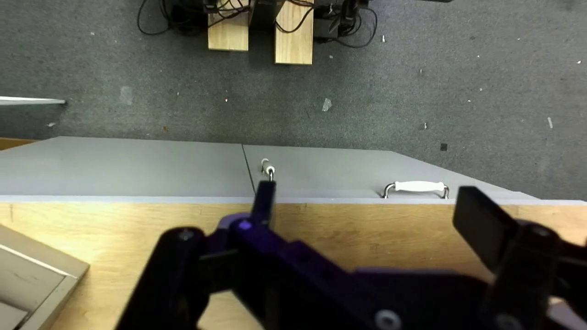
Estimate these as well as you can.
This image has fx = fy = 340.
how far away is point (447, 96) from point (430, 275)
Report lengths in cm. About 151.4 centimetres apart.
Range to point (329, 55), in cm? Looks like 131.2 centimetres.
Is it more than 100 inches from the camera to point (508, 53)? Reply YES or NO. NO
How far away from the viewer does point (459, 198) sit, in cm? Approximately 15.9 centimetres.
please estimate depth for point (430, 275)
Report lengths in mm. It's roughly 94 millimetres from the lens.
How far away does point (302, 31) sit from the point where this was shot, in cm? Depth: 116.5 centimetres.
